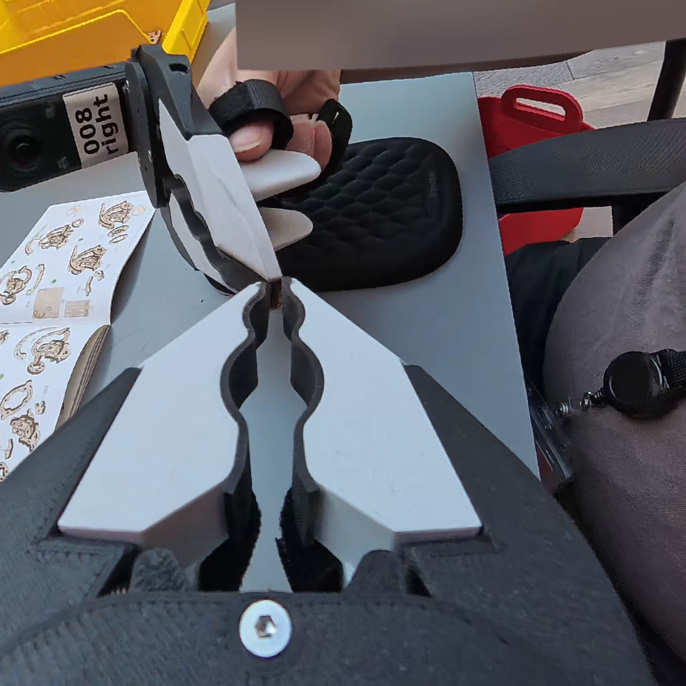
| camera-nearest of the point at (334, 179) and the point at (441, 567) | the point at (441, 567) |
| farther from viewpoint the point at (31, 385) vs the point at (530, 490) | the point at (31, 385) |
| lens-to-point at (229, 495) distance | 0.069 m |
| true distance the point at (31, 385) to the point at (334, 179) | 0.260 m |
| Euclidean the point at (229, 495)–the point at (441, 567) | 0.032 m |
